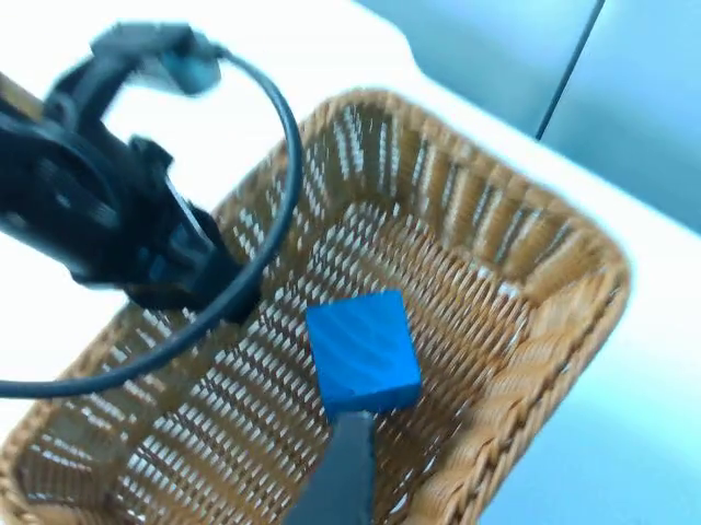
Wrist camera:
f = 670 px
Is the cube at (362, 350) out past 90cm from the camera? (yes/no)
No.

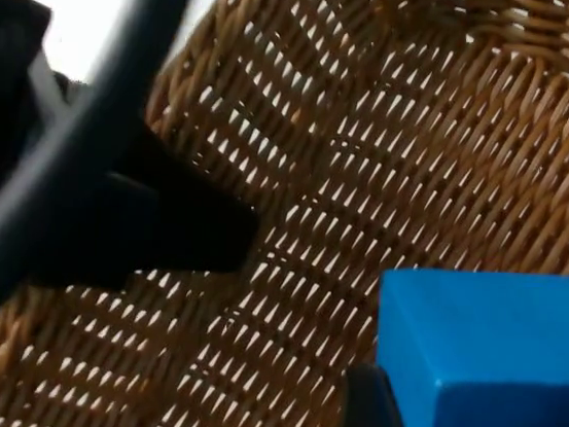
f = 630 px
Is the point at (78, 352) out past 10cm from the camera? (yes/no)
Yes.

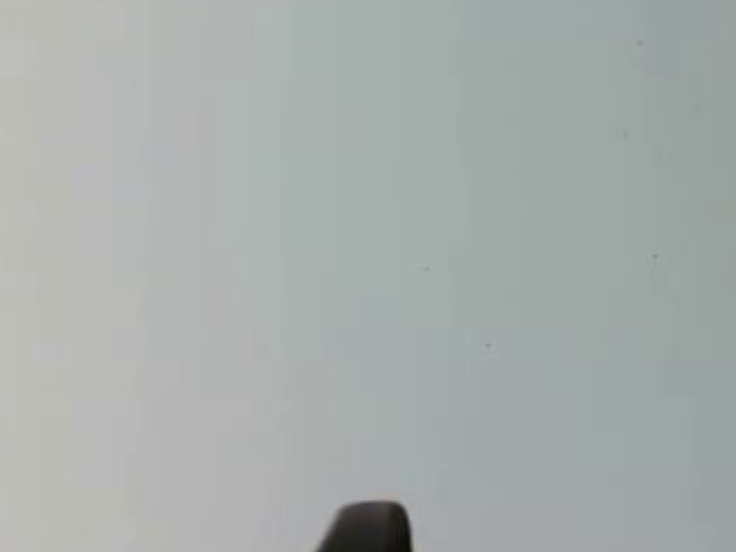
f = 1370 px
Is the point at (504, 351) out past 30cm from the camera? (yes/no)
Yes.

